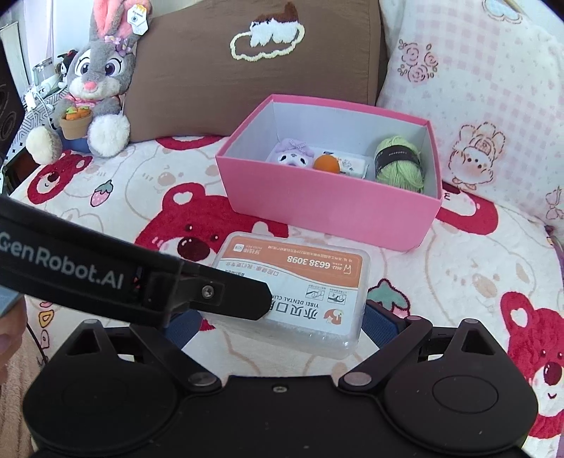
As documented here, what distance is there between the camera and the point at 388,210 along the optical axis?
0.945ft

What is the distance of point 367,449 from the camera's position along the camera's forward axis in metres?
0.035

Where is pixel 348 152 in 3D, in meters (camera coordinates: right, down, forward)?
(0.131, -0.175, 0.468)

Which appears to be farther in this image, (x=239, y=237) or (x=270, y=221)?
(x=270, y=221)

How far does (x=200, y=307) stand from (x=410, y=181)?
0.348 m

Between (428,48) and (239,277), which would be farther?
(428,48)

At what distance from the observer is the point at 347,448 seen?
36 mm

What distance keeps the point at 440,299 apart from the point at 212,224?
0.343 meters

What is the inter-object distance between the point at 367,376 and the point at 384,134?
44.5 centimetres

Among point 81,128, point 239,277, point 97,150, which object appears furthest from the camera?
point 97,150

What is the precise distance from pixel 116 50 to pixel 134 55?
6.2 centimetres

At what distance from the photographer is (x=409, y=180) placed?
33.7 cm

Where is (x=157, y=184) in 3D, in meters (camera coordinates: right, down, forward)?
(-0.240, -0.118, 0.470)

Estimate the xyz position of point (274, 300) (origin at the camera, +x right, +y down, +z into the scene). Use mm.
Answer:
(-2, 26, 119)

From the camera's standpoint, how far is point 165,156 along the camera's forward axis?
1.709ft

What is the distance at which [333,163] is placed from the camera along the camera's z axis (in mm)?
389

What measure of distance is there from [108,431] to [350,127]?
0.485m

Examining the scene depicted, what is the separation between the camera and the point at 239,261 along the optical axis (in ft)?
0.451

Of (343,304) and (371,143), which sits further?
(371,143)

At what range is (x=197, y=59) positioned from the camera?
432mm

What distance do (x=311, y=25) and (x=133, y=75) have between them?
48.4 centimetres

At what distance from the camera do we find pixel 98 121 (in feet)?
1.580

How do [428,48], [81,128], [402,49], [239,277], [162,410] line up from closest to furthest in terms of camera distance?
[162,410], [239,277], [428,48], [402,49], [81,128]
